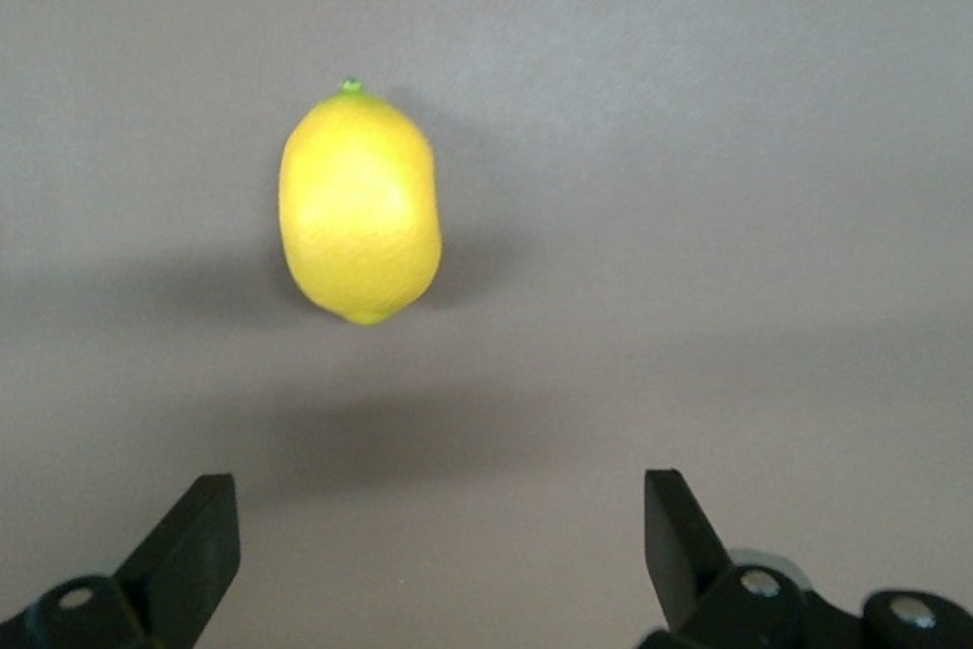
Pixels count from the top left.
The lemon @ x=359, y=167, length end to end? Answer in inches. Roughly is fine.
4 inches.
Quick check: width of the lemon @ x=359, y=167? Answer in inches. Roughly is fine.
2 inches.
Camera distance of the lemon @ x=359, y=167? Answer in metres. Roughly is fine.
0.23 metres.
